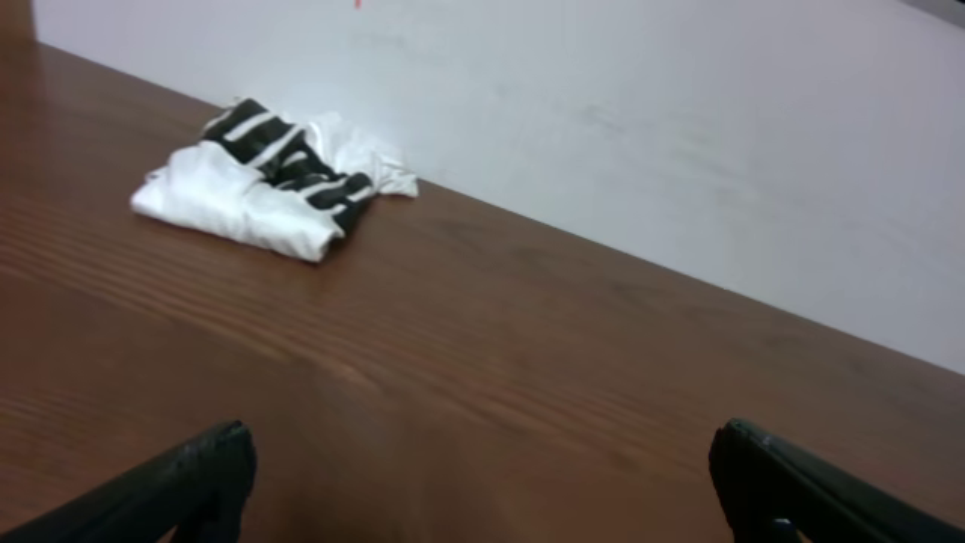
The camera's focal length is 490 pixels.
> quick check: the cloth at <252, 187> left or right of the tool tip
left
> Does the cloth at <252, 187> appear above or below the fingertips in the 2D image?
above
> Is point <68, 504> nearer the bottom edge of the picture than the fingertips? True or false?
true
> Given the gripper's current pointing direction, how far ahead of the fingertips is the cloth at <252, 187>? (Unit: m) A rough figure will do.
0.31
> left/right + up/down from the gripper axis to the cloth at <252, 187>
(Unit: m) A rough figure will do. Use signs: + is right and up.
[-0.19, -0.04]
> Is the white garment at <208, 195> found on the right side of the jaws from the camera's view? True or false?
false
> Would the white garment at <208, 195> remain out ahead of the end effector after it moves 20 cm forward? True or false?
true
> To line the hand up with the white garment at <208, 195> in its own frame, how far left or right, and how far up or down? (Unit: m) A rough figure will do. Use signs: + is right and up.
[-0.21, -0.04]
